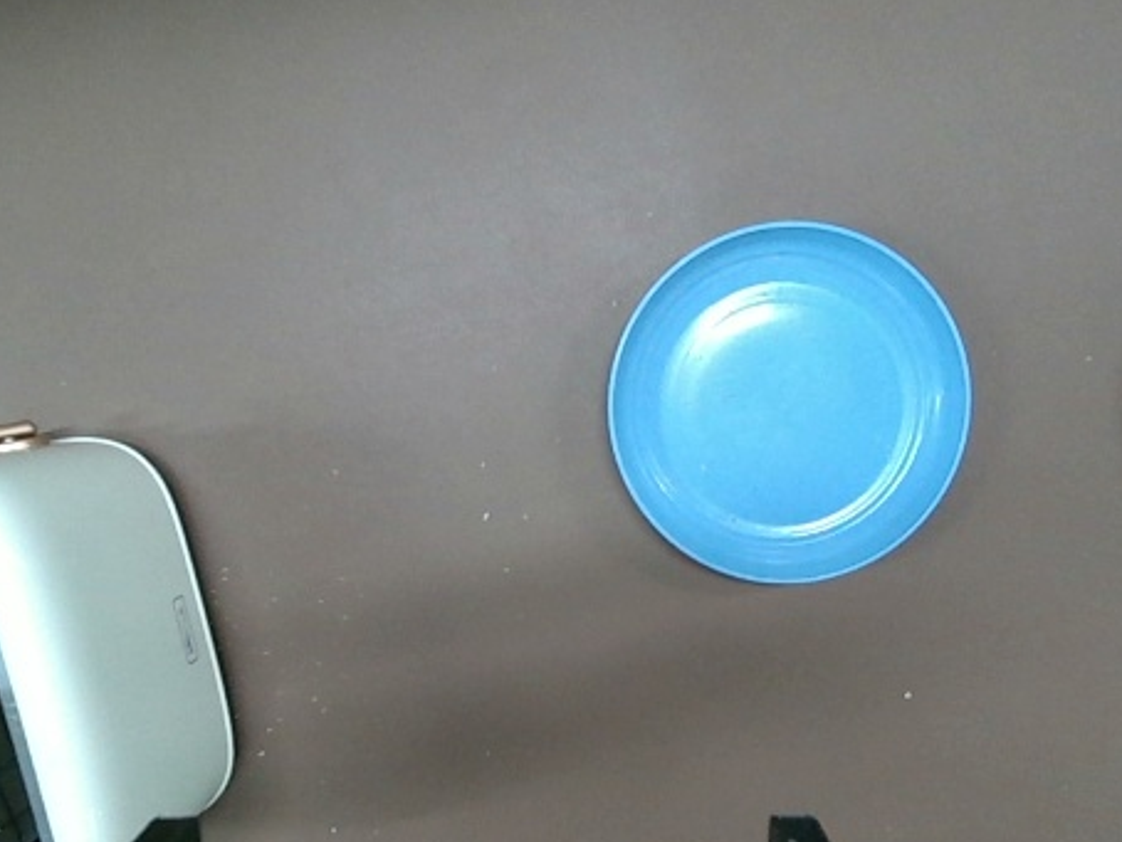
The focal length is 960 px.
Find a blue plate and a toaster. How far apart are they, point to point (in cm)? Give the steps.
Blue plate: pixel (792, 371), depth: about 53.6 cm
Toaster: pixel (16, 574), depth: about 40.3 cm
Difference in the image plane: about 37.5 cm
Depth difference = 53.6 - 40.3 = 13.3 cm
Distance = sqrt(difference in the image plane^2 + depth difference^2) = sqrt(37.5^2 + 13.3^2) = 39.8 cm
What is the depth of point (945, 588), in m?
0.56
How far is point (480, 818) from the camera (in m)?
0.57
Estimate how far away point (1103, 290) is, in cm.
53.8
